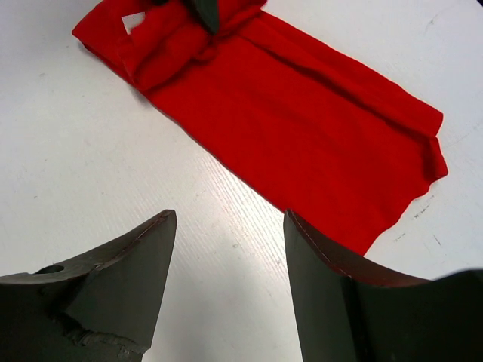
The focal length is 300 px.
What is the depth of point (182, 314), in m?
0.290
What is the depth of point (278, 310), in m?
0.292
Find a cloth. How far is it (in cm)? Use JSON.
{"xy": [329, 139], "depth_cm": 31.7}
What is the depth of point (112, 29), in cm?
31.6
